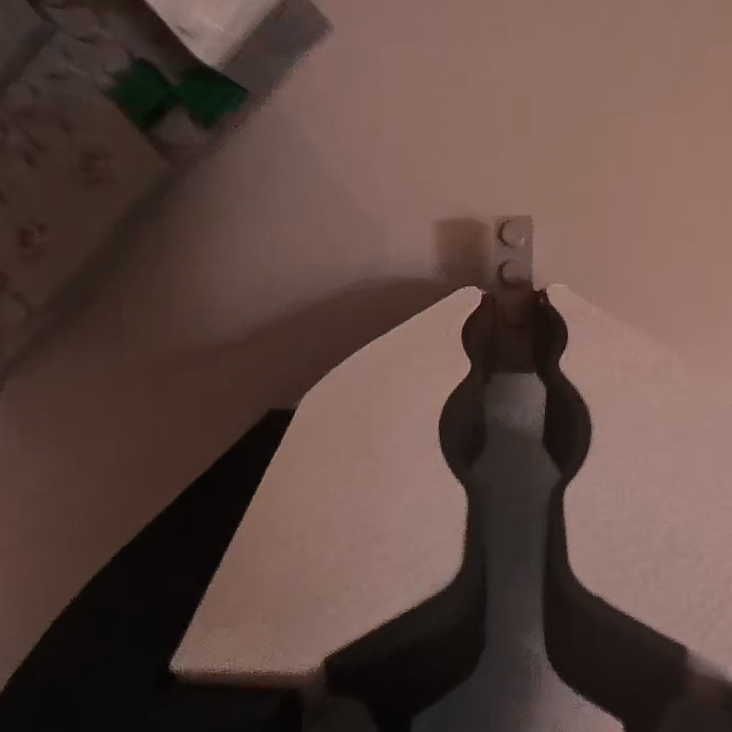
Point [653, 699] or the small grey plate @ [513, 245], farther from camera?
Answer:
small grey plate @ [513, 245]
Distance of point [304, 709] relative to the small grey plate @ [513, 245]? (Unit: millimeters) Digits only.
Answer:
99
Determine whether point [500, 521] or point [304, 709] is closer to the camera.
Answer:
point [304, 709]
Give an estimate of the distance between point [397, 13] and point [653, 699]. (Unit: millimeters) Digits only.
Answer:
160
